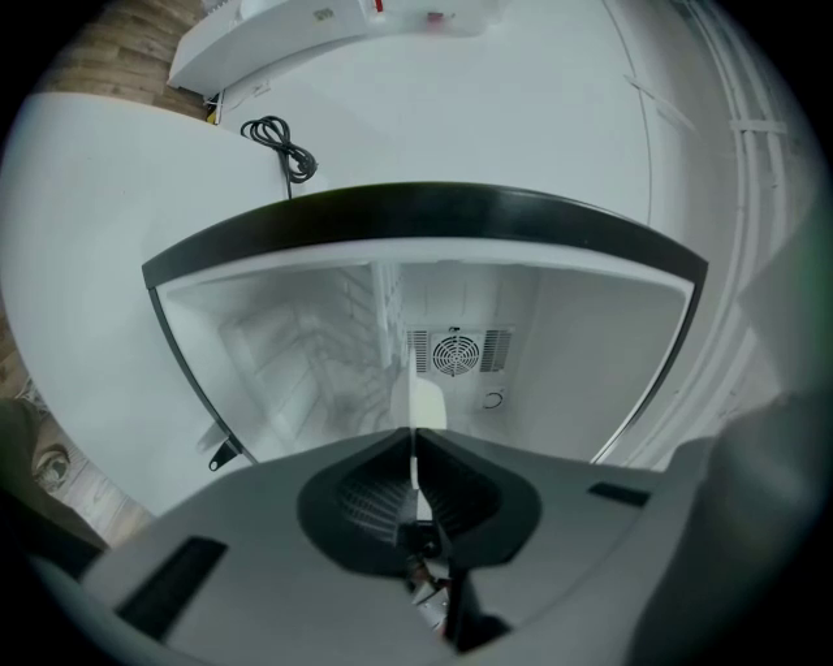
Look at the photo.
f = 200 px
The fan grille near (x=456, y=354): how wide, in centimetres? 8.2 centimetres
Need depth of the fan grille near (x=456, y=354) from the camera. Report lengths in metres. 0.328 metres
